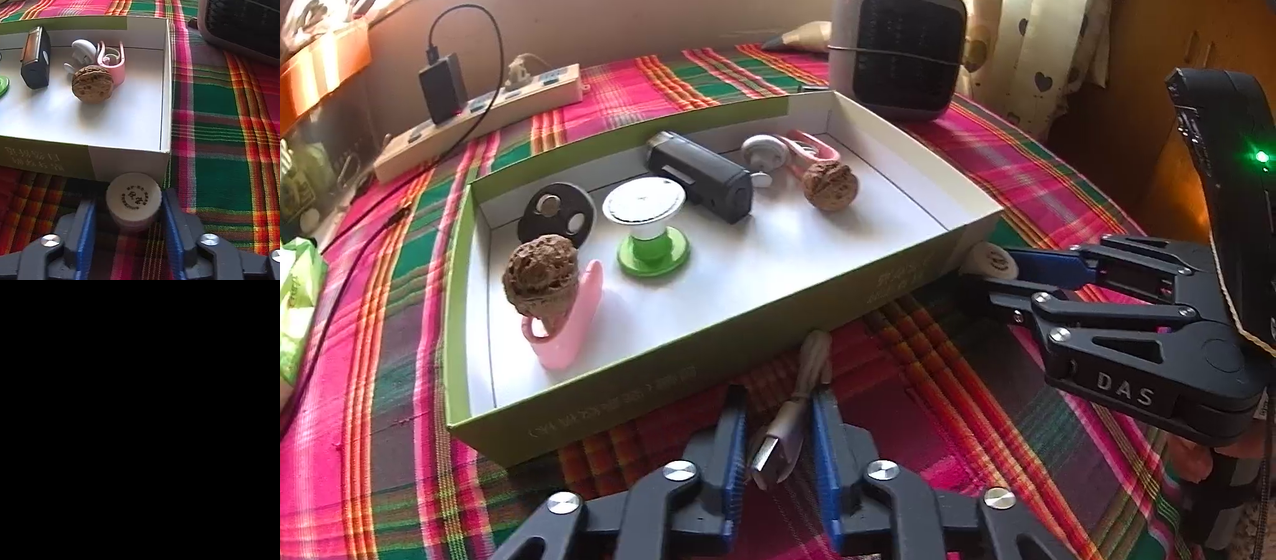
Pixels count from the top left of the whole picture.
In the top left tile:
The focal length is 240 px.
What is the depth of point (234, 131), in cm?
15.9
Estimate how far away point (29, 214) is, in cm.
12.3
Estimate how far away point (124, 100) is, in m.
0.177
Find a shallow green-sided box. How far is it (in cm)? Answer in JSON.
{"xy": [35, 160], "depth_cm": 12.5}
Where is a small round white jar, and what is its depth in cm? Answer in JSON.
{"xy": [133, 201], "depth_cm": 11.0}
